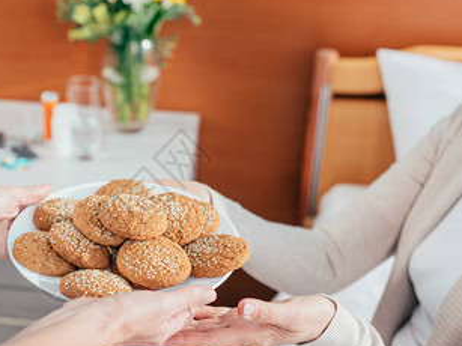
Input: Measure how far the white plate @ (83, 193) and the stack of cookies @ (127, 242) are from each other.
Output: 0.4ft
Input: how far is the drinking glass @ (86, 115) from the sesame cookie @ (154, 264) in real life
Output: 1.9ft
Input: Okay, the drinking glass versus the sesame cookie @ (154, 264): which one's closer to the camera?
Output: the sesame cookie
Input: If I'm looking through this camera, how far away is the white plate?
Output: 4.0ft
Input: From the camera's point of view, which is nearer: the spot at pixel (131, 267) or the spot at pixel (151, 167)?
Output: the spot at pixel (131, 267)
